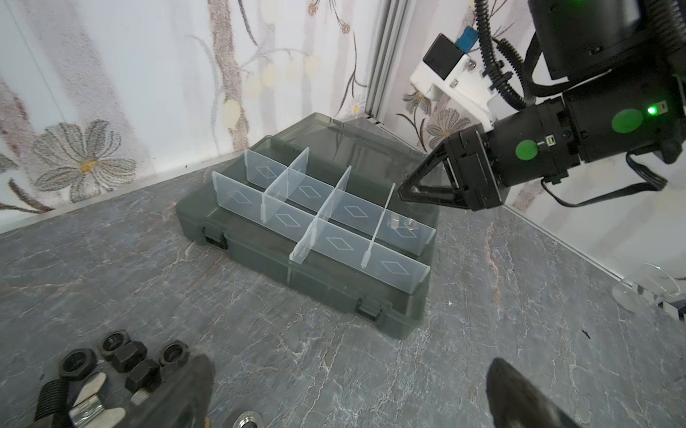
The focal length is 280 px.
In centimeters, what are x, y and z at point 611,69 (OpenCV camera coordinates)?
(18.1, -9.2, 17.9)

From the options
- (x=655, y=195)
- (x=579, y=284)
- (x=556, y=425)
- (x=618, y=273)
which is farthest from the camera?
(x=618, y=273)

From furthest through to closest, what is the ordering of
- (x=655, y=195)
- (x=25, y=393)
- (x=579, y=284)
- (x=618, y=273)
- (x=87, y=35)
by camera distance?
(x=618, y=273) → (x=655, y=195) → (x=579, y=284) → (x=87, y=35) → (x=25, y=393)

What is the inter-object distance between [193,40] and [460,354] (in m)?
0.514

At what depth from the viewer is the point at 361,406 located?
0.258 m

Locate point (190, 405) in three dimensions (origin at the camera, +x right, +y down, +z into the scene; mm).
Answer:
(-45, 53, 84)

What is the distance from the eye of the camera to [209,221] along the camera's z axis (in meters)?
0.311

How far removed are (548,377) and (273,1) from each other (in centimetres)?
61.6

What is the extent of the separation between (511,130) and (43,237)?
1.600ft

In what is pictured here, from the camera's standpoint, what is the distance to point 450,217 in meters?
0.476

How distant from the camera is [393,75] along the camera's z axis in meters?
0.688

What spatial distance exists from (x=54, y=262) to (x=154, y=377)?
0.176 meters

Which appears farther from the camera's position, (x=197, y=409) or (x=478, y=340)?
(x=478, y=340)

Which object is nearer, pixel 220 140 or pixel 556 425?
pixel 556 425

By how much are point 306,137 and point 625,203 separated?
0.597 metres

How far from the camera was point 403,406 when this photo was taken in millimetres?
264

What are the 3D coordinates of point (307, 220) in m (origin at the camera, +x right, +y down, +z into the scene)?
(-0.043, 0.007, 0.336)

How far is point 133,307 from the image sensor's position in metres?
0.281

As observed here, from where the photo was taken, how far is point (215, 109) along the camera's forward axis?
1.499 ft

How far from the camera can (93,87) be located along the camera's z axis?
33.5cm

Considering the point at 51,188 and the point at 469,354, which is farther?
the point at 51,188

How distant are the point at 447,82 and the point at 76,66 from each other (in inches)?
15.90

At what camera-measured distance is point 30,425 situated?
0.195m
